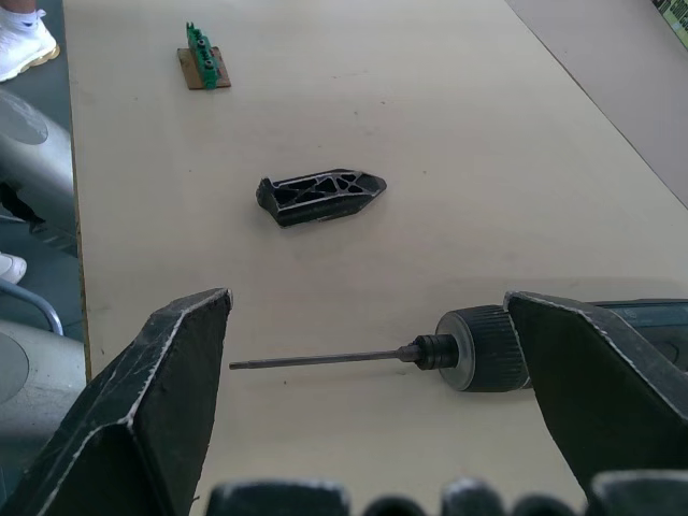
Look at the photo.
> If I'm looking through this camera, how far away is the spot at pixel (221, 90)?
269 mm
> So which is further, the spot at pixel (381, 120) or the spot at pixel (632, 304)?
the spot at pixel (381, 120)
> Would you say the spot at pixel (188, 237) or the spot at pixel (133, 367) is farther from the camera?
the spot at pixel (188, 237)
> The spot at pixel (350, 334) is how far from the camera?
198 mm
